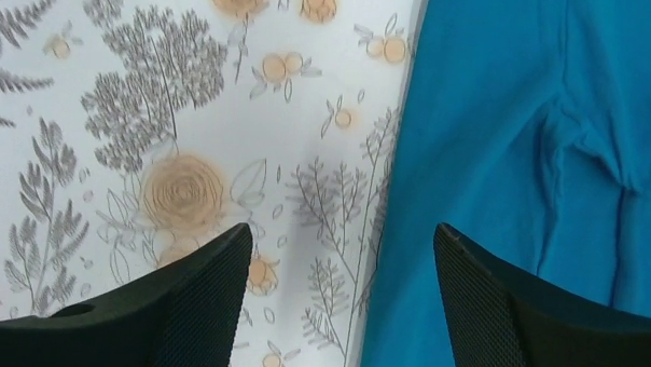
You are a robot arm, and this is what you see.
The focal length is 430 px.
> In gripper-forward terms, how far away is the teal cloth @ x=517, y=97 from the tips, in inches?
Approx. 3.4 inches
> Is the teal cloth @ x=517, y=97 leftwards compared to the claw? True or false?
False
